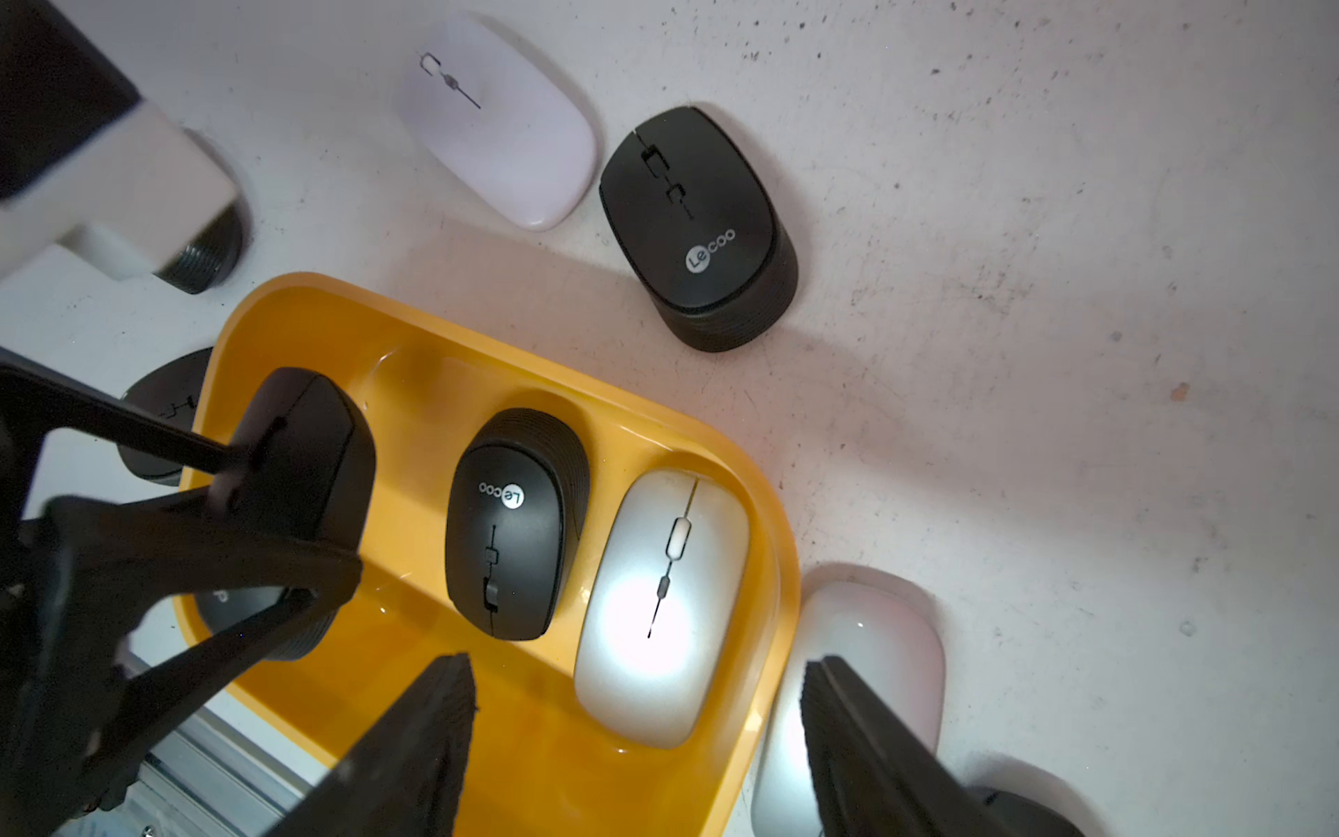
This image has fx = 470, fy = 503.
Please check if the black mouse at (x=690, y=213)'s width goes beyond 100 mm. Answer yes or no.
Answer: No.
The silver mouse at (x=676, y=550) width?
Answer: 56 mm.
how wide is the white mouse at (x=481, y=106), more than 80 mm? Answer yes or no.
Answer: No.
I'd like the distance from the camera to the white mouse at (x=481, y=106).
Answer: 235 mm.
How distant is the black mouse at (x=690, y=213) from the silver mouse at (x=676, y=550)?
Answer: 124 mm.
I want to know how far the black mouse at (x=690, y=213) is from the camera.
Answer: 183 mm.
